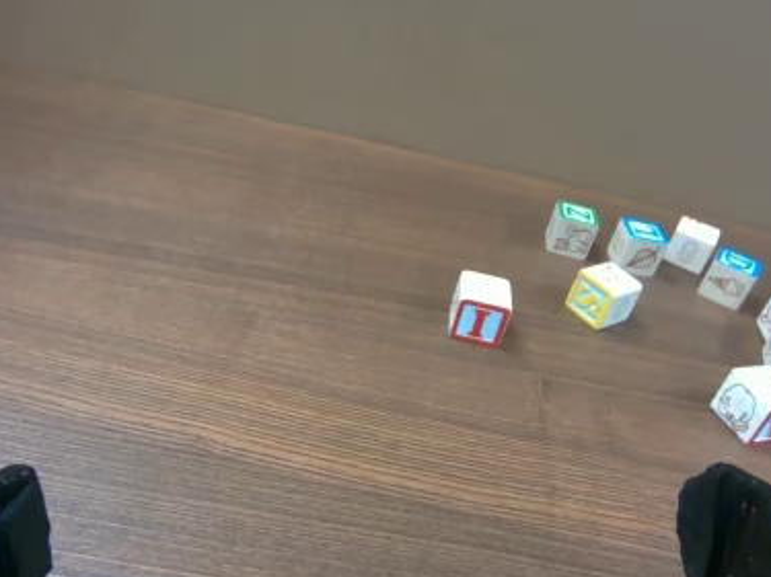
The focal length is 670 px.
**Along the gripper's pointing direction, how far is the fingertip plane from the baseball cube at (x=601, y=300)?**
The gripper's remaining advance to be level with the baseball cube at (x=601, y=300) is 30.0 cm.

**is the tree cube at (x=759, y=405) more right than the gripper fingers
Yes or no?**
yes

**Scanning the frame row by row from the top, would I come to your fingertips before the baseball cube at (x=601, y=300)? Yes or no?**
No.

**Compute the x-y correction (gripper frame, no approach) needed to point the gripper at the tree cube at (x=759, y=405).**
Aligning the claw with the tree cube at (x=759, y=405) in the gripper's frame takes 20.4 cm right and 15.1 cm down.

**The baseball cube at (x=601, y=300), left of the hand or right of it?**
To grasp the baseball cube at (x=601, y=300), the jaws have to slide right.

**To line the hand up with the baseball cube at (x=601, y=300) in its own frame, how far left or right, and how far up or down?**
The in-plane displacement from the gripper axis to the baseball cube at (x=601, y=300) amounts to 14.2 cm right and 13.5 cm down.

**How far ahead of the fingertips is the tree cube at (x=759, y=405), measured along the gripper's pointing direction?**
The tree cube at (x=759, y=405) lies ahead of the gripper tips, along the gripper axis, by 21.4 cm.

